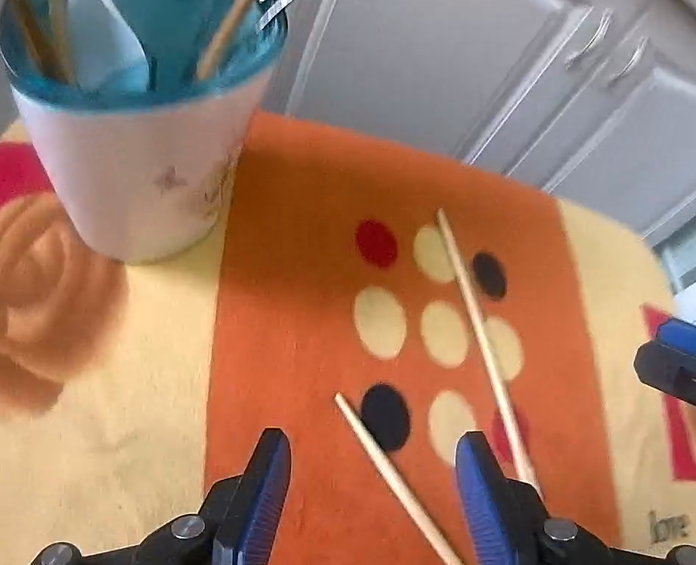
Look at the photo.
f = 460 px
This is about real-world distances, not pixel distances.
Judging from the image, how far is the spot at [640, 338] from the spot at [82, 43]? Around 0.427 m.
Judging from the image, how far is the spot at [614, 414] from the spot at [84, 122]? Around 0.345 m.
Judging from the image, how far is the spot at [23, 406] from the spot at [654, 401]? Around 0.420 m.
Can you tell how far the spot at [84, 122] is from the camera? The depth is 0.128 m.
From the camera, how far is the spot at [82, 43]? Maybe 0.156 m.
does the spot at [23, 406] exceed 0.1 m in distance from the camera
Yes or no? yes
